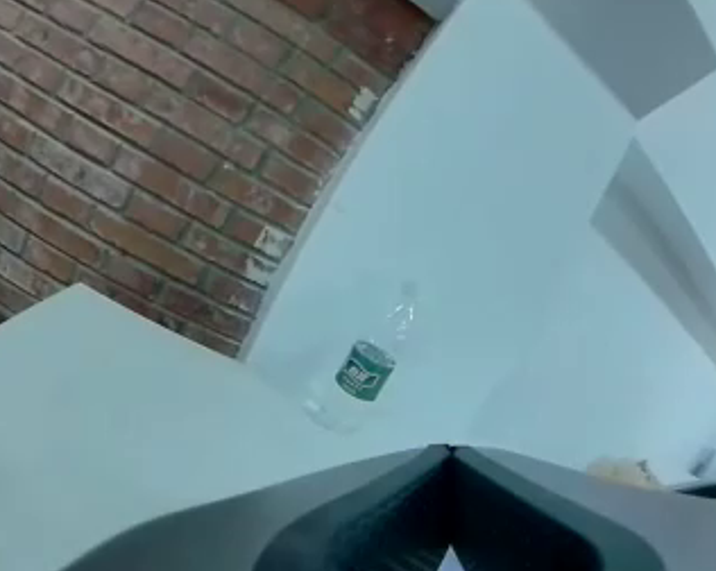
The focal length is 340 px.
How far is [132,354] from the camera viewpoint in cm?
38.4

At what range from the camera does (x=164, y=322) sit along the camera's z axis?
0.659m

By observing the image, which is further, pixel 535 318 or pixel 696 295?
pixel 696 295

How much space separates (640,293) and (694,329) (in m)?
0.548

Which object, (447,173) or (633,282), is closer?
(447,173)

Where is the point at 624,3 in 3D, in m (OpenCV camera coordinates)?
(0.393, -0.468, 0.344)

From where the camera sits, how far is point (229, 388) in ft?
1.420

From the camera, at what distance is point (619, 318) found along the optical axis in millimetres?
863

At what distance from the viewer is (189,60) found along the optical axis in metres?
0.543

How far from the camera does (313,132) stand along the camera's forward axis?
61.5cm

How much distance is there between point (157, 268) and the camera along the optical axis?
2.070 feet

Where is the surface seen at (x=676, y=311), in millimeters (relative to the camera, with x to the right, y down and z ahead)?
(1184, 101, 931)

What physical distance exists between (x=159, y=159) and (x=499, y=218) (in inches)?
23.54

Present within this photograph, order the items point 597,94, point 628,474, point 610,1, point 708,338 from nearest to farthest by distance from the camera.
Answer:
point 628,474 < point 610,1 < point 597,94 < point 708,338

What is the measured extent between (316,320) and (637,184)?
846mm

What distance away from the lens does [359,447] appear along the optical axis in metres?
0.443

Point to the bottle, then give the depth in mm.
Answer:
[372, 363], 427 mm

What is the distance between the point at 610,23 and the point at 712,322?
4.891 feet
